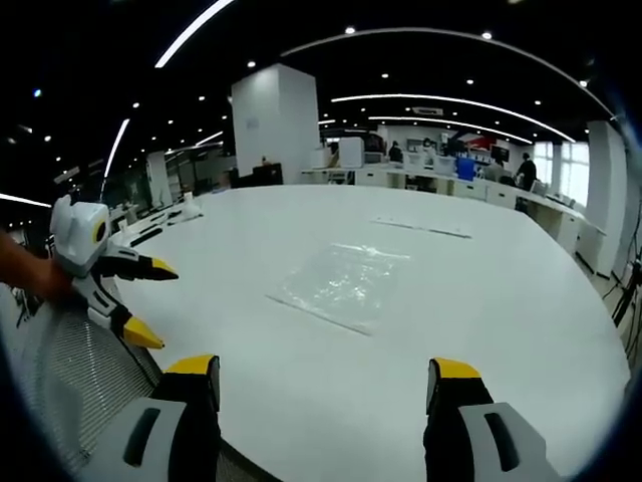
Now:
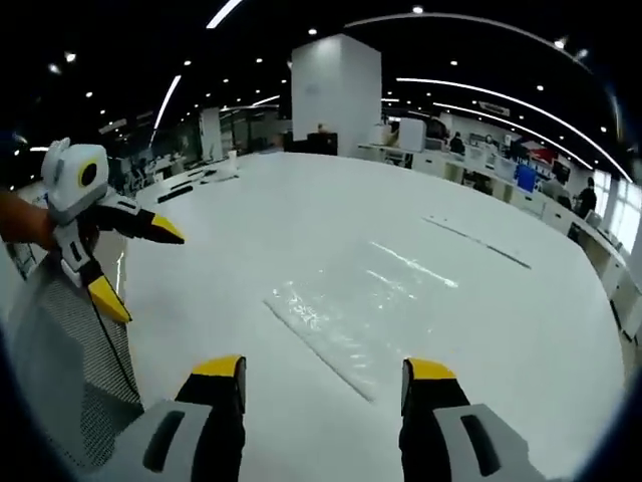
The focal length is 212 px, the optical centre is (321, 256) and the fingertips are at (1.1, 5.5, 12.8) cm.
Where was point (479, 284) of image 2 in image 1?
[429, 257]
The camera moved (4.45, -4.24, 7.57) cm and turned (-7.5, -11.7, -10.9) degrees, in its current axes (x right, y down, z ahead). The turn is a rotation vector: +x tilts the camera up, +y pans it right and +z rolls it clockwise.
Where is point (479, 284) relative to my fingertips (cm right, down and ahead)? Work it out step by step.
In image 1: (429, 257)
Lens distortion: too large to triangulate
Depth ≈ 25.4 cm
Right of the camera ≈ 24.0 cm
Down from the camera ≈ 4.3 cm
From the fingertips = (right, down, depth) - fingertips = (24.0, 4.3, 25.4) - (1.1, 5.5, 12.8) = (22.9, -1.2, 12.6) cm
Between the fingers? no
